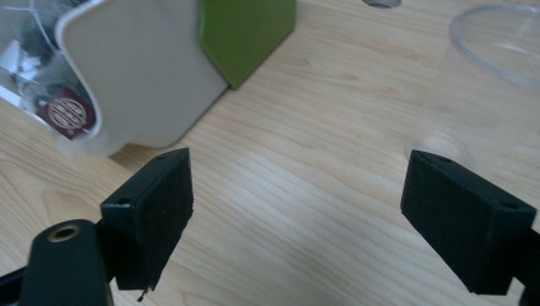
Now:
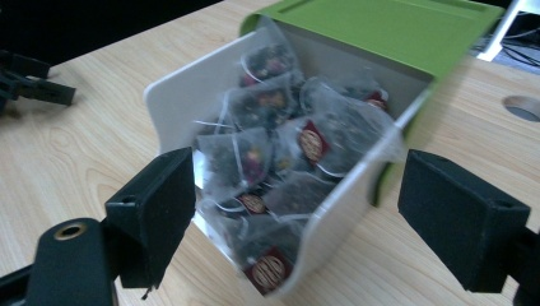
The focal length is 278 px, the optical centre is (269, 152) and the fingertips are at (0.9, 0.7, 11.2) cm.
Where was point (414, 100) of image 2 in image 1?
out of view
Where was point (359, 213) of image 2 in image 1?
[205, 83]
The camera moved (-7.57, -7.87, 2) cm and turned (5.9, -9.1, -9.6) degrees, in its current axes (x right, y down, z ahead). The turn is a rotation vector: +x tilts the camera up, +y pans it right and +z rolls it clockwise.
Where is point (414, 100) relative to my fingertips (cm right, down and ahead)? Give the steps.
In image 1: out of view, so can't triangulate
Estimated depth ≈ 16.4 cm
Right of the camera = (x - centre x) * depth / focal length = (414 - 269) * 16.4 / 278 = 8.6 cm
Down from the camera = (y - centre y) * depth / focal length = (100 - 152) * 16.4 / 278 = -3.1 cm
From the fingertips = (right, down, depth) - fingertips = (8.6, -3.1, 16.4) - (0.9, 0.7, 11.2) = (7.7, -3.8, 5.2) cm
Is that point where the fingertips would close? no
